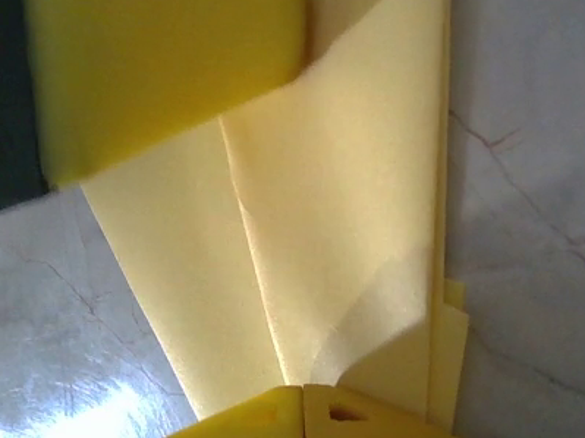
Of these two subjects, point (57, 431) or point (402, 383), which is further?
point (57, 431)

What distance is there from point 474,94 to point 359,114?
0.015 meters

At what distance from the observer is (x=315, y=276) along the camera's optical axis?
3.46 inches

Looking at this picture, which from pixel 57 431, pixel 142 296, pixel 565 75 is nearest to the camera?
pixel 565 75

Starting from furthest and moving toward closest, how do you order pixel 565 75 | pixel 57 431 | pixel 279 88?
pixel 57 431
pixel 279 88
pixel 565 75

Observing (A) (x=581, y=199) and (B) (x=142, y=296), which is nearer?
(A) (x=581, y=199)

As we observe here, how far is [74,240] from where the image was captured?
0.475ft

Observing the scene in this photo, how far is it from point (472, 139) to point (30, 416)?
0.553 ft

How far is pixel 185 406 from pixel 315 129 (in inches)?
2.77

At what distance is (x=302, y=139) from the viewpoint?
8.5 centimetres

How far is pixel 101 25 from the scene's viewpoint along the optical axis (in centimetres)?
6.0

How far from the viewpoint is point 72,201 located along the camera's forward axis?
0.143m

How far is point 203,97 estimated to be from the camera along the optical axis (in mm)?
71

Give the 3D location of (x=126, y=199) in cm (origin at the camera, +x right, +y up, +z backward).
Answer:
(-3.6, 0.4, -12.4)

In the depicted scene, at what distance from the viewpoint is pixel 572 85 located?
62 millimetres

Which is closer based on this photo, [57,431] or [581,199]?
[581,199]

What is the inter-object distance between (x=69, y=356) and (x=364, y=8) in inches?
4.93

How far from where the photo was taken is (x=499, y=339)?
0.073m

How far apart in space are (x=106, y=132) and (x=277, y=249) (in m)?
0.037

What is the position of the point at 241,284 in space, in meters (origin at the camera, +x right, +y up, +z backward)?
(-0.009, -0.012, -0.102)

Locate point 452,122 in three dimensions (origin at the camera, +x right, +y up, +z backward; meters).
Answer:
(0.020, 0.012, -0.072)

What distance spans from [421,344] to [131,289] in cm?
7.4

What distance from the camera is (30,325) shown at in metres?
0.171
